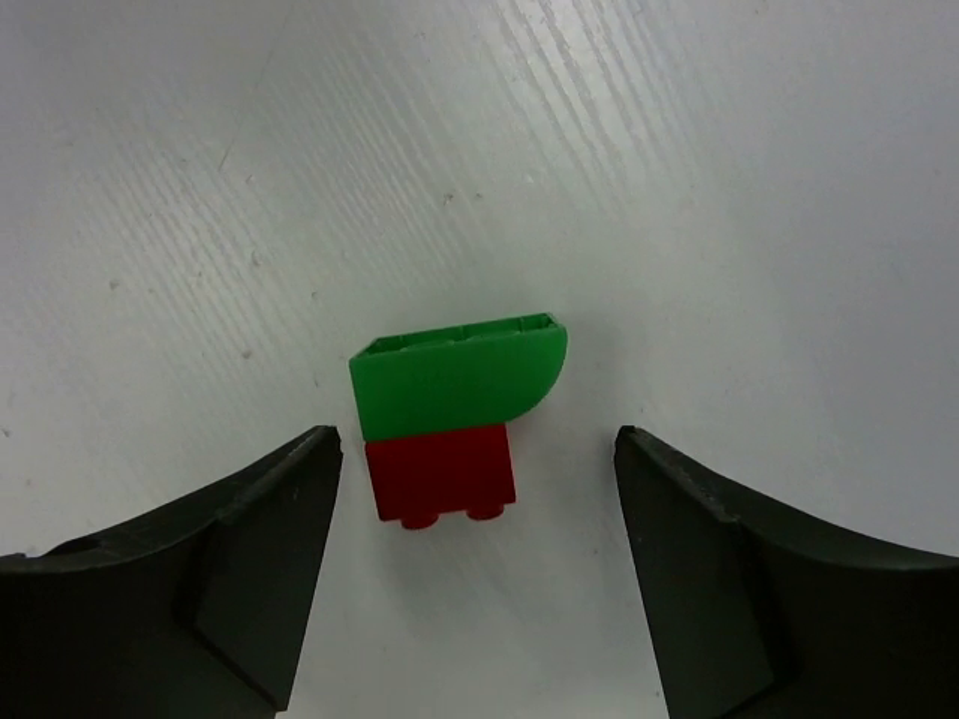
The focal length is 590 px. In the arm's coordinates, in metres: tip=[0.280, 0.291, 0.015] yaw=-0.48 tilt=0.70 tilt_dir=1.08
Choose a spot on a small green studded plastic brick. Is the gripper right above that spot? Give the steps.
Small green studded plastic brick: at (484, 373)
Spot straight below the gripper: (474, 439)
Gap right in the image: about 0.003 m
Gap up in the image: about 0.021 m
Image right, in the arm's axes = (cos(yaw), sin(yaw)) = (cos(-0.48), sin(-0.48)) = (0.887, -0.462)
Image up, in the arm's axes = (-sin(yaw), cos(yaw)) = (0.462, 0.887)
Move = gap right * image right + gap up * image up = 0.003 * (0.887, -0.462) + 0.021 * (0.462, 0.887) = (0.012, 0.017) m
Goal = tip + move = (0.280, 0.291) + (0.012, 0.017) = (0.292, 0.308) m
Length of the move = sqrt(0.012^2 + 0.017^2) = 0.021 m
Lined up (within 0.02 m)? 0.021 >= 0.02, so no
